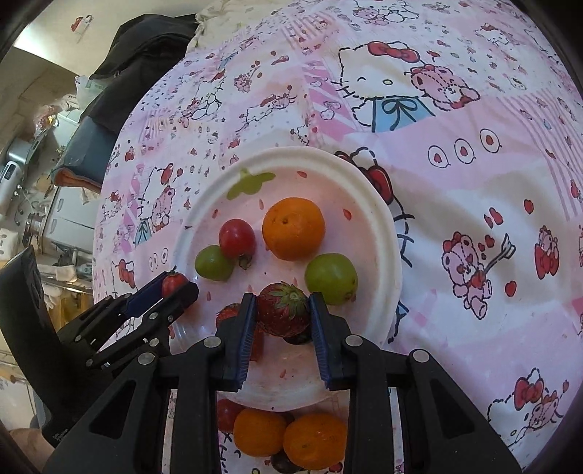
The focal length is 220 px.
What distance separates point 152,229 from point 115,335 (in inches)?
7.80

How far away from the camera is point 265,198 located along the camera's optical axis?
0.19 meters

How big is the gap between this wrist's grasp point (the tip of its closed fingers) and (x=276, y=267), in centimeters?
4.7

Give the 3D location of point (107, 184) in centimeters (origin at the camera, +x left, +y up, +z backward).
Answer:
(34.6, 11.4, -33.4)

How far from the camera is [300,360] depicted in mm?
138

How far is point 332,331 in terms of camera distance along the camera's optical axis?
86 mm

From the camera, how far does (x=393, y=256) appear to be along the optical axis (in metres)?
0.11

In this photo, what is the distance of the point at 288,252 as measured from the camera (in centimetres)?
14.3

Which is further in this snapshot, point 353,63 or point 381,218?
point 353,63

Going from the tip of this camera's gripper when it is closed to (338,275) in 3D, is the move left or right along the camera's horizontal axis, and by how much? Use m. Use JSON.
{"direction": "right", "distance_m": 0.030}

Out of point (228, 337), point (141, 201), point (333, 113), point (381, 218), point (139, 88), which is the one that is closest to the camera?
point (228, 337)

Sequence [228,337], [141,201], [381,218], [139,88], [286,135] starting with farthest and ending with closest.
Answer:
[139,88], [141,201], [286,135], [381,218], [228,337]

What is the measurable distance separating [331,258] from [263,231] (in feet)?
0.16

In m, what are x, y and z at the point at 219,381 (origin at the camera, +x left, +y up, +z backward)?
(0.021, -0.047, -0.064)

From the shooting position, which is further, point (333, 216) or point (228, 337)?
point (333, 216)

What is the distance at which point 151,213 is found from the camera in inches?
10.22

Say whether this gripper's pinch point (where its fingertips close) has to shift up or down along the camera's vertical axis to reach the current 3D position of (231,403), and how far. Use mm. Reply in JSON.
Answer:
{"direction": "down", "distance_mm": 90}

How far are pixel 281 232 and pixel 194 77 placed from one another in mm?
485

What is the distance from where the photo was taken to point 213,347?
74 mm

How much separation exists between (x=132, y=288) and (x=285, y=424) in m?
0.27

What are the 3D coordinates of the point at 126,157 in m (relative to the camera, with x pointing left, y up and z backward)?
(0.305, 0.166, -0.338)

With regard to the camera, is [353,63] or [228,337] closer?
[228,337]

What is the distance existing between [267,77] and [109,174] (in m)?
0.35

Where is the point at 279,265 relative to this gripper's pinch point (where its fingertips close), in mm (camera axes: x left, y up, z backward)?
(3, 19, -42)

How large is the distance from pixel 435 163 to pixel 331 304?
110mm

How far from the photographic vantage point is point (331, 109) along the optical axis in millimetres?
151

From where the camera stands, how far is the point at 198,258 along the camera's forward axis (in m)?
0.18
